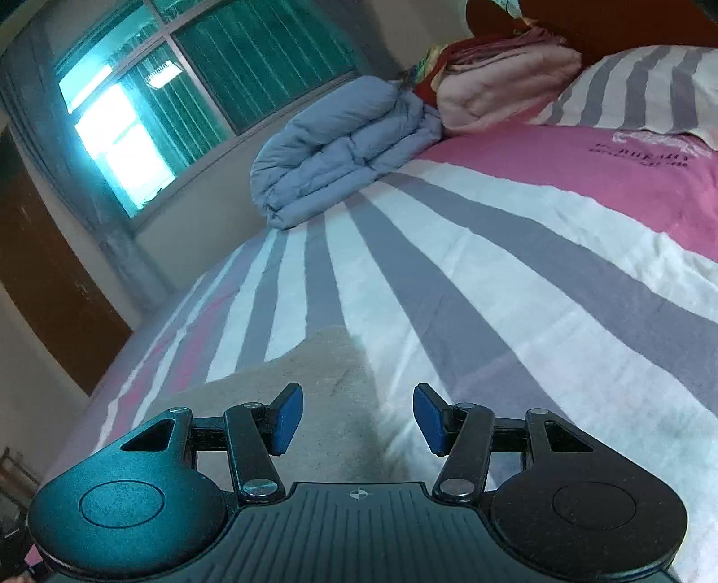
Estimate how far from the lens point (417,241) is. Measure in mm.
Roughly 380 millimetres.
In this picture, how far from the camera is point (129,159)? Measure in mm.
Roughly 1442 millimetres.
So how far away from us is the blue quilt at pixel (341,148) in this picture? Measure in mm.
Roughly 833 millimetres.
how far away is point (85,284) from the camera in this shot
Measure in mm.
Roughly 1556 millimetres.
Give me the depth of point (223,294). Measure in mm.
Roughly 685 millimetres.
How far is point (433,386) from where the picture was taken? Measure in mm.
Roughly 199 millimetres.
